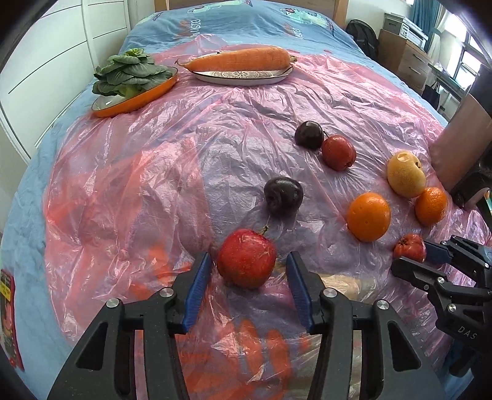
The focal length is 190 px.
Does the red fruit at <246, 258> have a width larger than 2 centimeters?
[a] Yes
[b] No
a
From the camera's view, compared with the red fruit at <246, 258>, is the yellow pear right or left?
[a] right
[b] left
a
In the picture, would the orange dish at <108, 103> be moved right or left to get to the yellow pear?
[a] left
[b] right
b
